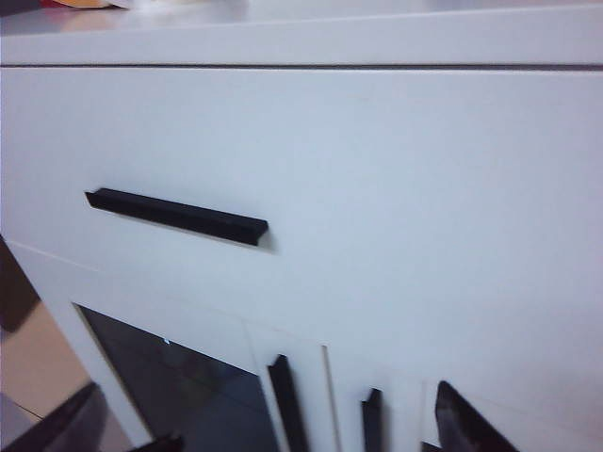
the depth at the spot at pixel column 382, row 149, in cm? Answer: About 18.7cm from the camera.
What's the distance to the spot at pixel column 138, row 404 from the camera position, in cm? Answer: Approximately 59.3cm.
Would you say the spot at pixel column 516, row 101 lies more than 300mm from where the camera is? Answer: no
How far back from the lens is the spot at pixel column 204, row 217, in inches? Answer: 10.3in or so.
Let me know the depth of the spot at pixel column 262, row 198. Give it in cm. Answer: 24.2cm.
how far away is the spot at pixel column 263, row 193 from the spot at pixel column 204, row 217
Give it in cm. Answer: My estimate is 4.5cm.
